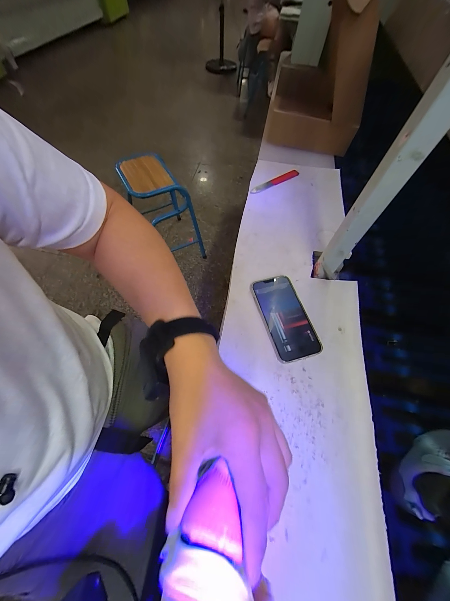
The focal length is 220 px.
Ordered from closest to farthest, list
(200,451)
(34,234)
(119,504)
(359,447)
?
(200,451) < (34,234) < (359,447) < (119,504)

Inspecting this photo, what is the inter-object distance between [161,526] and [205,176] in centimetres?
203.9

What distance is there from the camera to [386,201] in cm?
29.0

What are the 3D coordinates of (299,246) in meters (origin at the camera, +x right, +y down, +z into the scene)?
(0.166, -0.120, 0.490)

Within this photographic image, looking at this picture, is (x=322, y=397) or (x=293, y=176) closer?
(x=322, y=397)

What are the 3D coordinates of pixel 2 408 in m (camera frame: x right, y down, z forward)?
(-0.199, 0.097, 0.197)

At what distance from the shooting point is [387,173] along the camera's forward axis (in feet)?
0.874

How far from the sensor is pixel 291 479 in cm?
29.7

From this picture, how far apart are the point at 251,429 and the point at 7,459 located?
25.0 cm

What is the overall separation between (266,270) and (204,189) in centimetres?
153.0

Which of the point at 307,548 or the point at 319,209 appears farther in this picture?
the point at 319,209

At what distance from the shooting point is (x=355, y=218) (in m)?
0.325

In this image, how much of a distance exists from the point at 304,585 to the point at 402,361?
1.310 feet

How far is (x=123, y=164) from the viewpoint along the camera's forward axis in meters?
1.045

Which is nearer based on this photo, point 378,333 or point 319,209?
point 378,333

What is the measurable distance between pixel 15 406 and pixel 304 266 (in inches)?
18.70

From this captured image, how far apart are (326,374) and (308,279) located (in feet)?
0.611

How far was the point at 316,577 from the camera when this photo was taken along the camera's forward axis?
0.841 ft

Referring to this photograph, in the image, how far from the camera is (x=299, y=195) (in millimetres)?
585

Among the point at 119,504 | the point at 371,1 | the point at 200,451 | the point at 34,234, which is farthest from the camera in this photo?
the point at 371,1

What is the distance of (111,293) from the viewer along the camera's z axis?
1.241 metres

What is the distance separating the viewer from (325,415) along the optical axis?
0.336 metres

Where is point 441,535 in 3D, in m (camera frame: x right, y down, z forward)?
(0.323, 0.350, 0.328)
